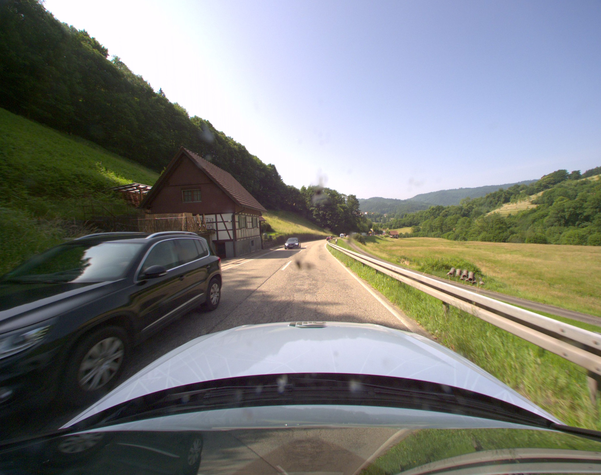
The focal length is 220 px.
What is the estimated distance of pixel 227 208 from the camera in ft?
57.4

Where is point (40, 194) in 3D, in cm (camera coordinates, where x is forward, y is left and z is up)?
(1341, 1574, 242)

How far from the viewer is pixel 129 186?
1852cm

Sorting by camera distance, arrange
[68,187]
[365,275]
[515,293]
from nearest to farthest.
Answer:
[365,275]
[68,187]
[515,293]

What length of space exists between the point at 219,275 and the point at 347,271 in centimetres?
630

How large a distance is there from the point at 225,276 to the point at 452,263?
47.2m

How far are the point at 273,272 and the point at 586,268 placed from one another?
66.4 metres

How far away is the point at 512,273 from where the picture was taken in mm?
46392

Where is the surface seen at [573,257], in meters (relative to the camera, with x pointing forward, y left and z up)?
(61.84, -73.78, -5.89)

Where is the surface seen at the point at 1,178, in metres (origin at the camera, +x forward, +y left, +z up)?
(11.52, 15.55, 2.89)

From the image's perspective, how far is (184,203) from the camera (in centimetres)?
1758

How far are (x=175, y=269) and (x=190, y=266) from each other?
0.21 meters

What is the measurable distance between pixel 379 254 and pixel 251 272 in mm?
52580

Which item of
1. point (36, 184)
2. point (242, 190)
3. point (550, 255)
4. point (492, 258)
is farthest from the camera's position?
point (550, 255)

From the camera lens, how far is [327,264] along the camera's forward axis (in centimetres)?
1236

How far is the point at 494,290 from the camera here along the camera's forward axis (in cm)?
3099

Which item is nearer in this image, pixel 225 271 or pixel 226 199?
pixel 225 271

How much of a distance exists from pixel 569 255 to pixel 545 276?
37.6 metres

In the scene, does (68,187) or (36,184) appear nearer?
(36,184)

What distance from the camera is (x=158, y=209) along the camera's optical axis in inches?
698

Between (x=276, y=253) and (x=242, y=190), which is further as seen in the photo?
(x=242, y=190)

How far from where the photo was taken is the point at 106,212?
1584 cm

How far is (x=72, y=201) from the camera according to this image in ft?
46.2
